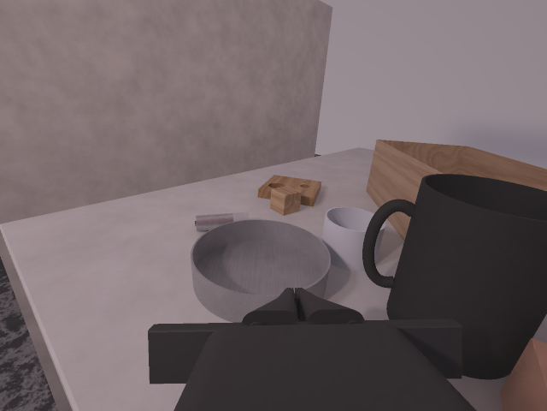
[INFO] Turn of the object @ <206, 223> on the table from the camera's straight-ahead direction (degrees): 70
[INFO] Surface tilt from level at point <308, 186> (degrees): 3
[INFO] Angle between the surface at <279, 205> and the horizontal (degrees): 90
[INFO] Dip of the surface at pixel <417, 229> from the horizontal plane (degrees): 90
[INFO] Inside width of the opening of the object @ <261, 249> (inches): 5
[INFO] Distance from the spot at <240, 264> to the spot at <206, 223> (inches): 3
